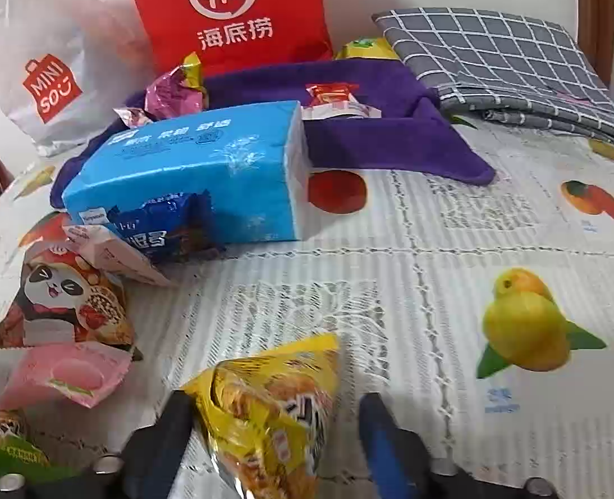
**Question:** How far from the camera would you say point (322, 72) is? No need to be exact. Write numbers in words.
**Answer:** thirty-nine centimetres

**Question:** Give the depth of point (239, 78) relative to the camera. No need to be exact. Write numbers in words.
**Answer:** forty centimetres

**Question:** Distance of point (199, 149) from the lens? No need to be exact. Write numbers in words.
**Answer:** eighteen centimetres

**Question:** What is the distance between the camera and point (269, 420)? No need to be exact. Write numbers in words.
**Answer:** nine centimetres

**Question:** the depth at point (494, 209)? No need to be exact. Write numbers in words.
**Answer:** twenty-one centimetres

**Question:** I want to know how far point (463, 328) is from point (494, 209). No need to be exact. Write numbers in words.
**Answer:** ten centimetres

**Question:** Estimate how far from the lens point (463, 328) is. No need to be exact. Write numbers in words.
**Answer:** fifteen centimetres

